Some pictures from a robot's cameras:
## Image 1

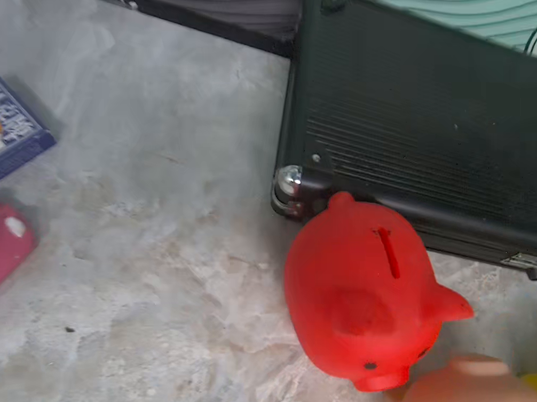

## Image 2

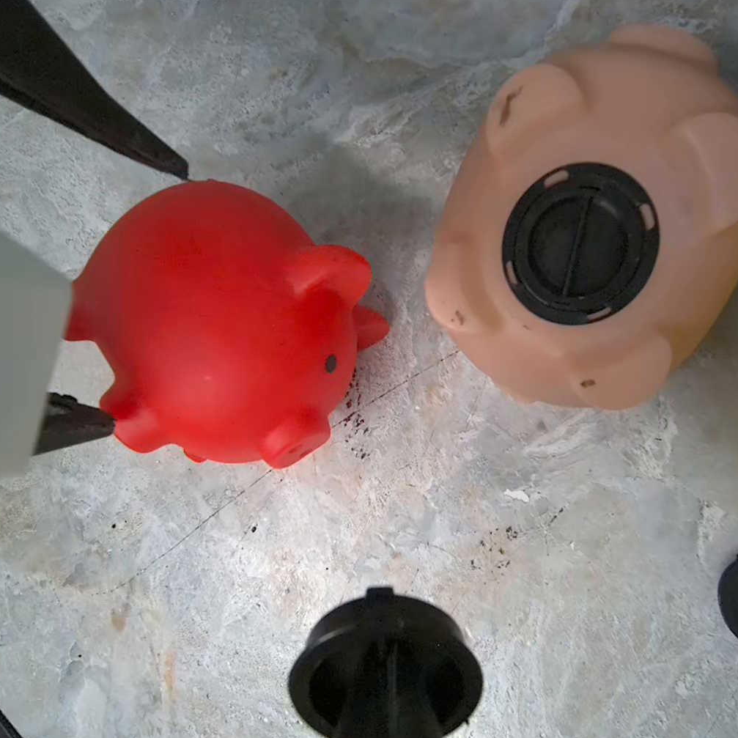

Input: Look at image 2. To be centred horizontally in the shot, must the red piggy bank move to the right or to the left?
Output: Right
